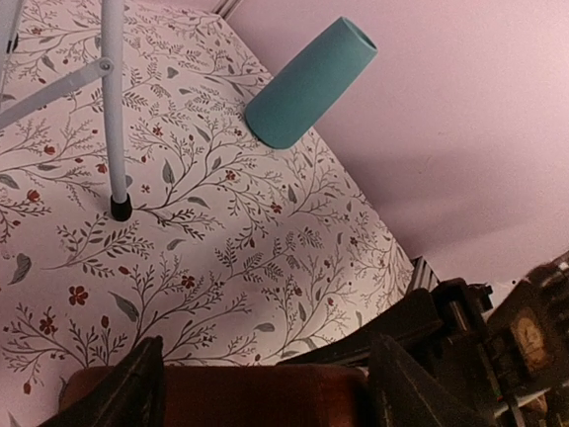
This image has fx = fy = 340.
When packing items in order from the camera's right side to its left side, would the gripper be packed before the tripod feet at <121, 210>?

yes

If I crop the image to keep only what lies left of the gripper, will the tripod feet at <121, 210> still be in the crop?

yes

